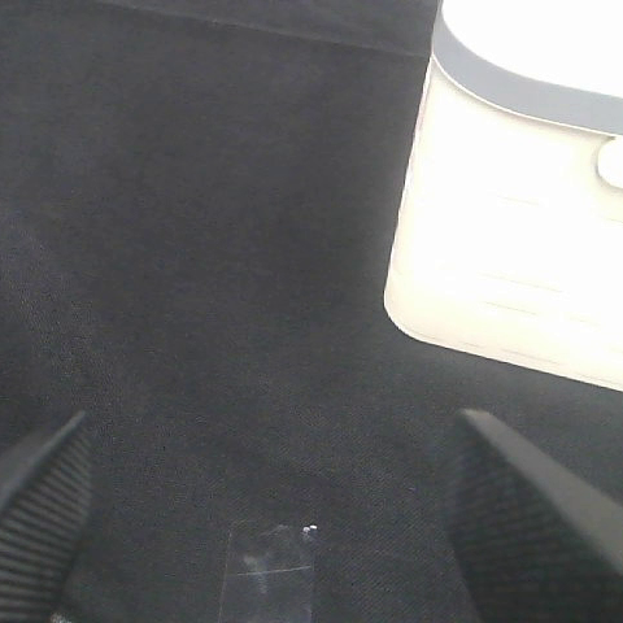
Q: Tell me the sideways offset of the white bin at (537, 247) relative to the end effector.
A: 5.5 inches right, approximately.
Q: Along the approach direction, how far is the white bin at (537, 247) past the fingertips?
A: 8.2 inches.
